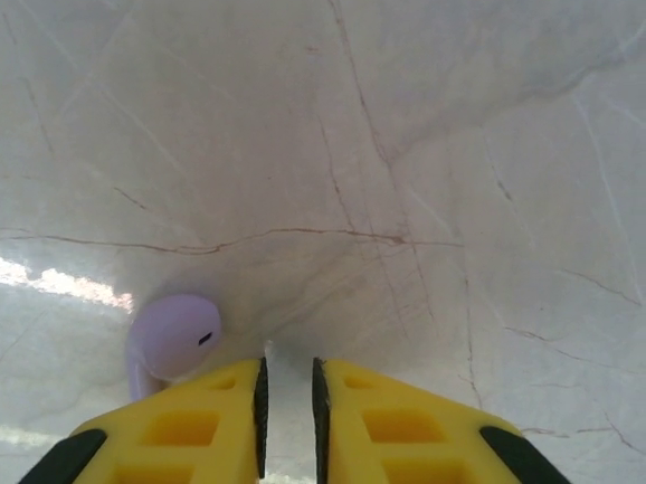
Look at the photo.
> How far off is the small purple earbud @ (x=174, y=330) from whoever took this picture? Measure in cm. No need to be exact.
9 centimeters
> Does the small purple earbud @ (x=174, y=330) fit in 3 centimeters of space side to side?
yes
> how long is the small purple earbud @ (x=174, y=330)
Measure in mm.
23 millimeters
